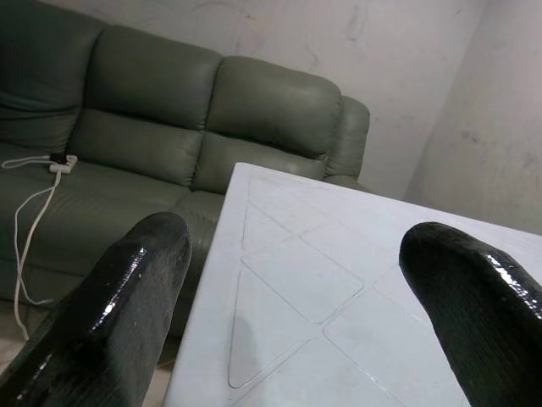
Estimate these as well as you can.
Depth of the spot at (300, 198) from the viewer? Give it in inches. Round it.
23 inches.
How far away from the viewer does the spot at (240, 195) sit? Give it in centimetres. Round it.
52 centimetres.
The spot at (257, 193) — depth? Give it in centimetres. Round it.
55 centimetres.
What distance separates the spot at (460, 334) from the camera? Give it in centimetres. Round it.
8 centimetres.
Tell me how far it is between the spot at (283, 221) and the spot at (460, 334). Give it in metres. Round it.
0.39 metres.
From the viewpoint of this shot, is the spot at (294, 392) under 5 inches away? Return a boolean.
False
